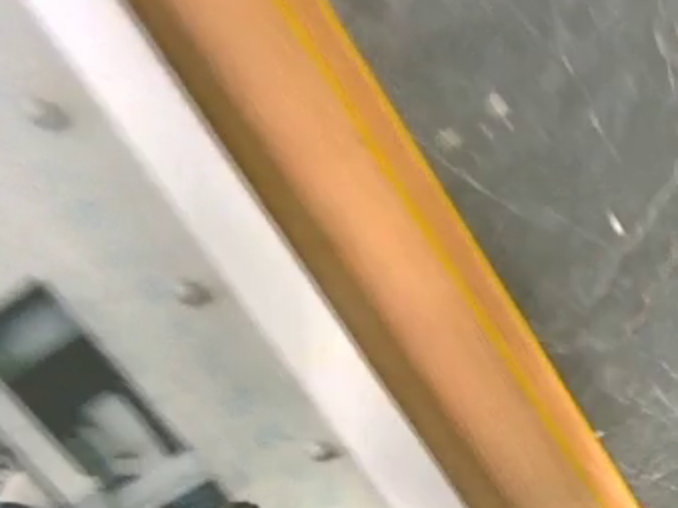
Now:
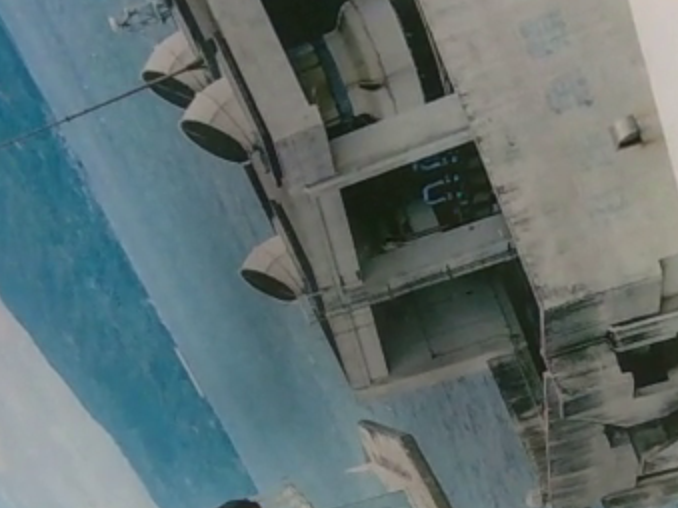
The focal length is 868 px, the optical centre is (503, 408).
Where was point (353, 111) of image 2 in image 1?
[116, 474]
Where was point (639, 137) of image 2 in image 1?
[330, 453]
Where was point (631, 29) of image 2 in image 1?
[300, 385]
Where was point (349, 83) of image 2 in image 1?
[107, 456]
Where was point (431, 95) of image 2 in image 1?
[171, 454]
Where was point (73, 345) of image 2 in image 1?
out of view
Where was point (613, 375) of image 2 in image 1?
out of view
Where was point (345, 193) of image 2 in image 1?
out of view
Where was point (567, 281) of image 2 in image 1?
out of view
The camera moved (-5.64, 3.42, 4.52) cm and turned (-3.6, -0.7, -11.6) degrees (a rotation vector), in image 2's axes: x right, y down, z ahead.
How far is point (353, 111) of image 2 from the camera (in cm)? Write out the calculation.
Same point in image 1: (116, 474)
Lens distortion: small
With the camera's turn undone = (116, 474) rotated by (3.6, 0.7, 11.6) degrees = (129, 342)
Shift in y = 342 - 111 = 231 px
Pixels from centre = 342 - 408 = -66 px
Depth = (focal length × move down - pixels from centre × move ahead) / shift = (868 × 3.42 - (-66) × 4.52) / 231 = (2968.56 - (-298.32)) / 231 = 3266.88 / 231 = 14.1 cm
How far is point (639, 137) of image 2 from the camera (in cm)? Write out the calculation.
Same point in image 1: (330, 453)
Lens distortion: small
With the camera's turn undone = (330, 453) rotated by (3.6, 0.7, 11.6) degrees = (341, 364)
Shift in x = 341 - 639 = -298 px
Pixels from centre = 341 - 503 = -162 px
Depth = (focal length × move right - pixels from centre × move ahead) / shift = (868 × (-5.64) - (-162) × 4.52) / (-298) = (-4895.52 - (-732.24)) / (-298) = -4163.28 / (-298) = 14.0 cm
